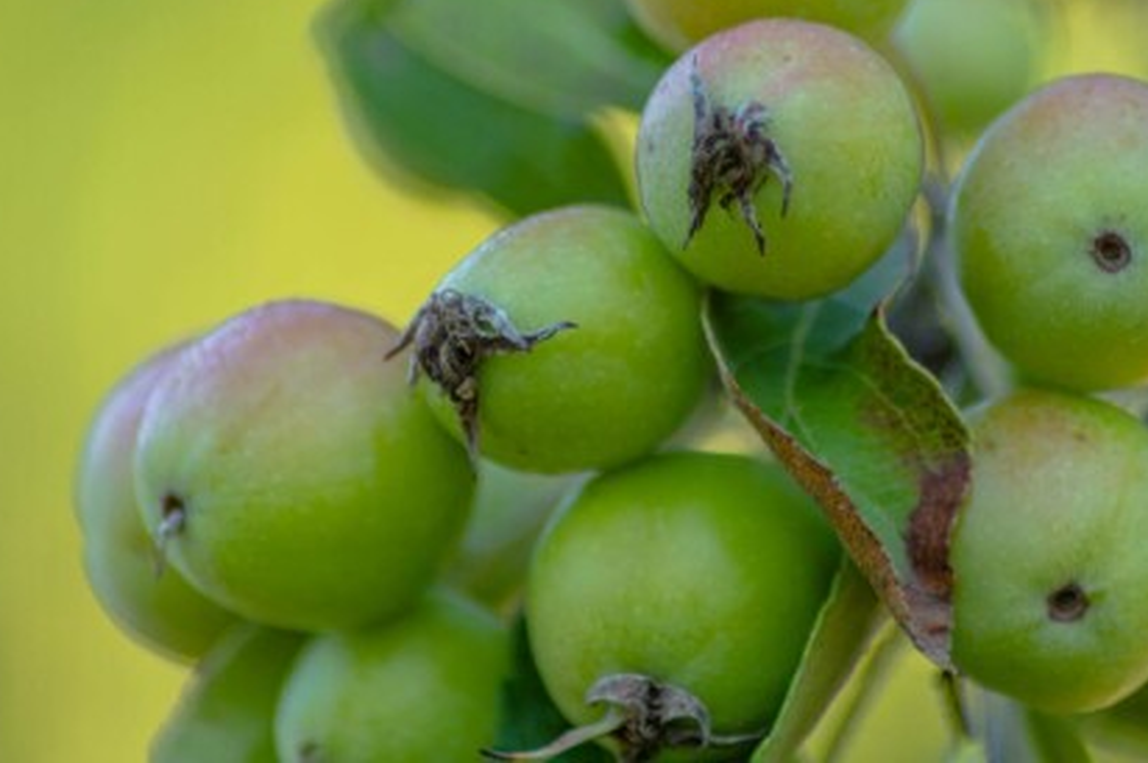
Along the viewing direction, how far away is the crabapple seen at <299, 469> (cm)?
Answer: 30.1
Range to point <611, 310> (cm)?
Answer: 29.3
Depth of point <770, 377> from the viewer (cm)?
Answer: 30.0
Of point <873, 541> and point <569, 151>, which lies nearer to the camera?
Answer: point <873, 541>
Can you estimate how far the crabapple seen at <299, 469> is from point <770, 377> (cm)?
Answer: 3.7
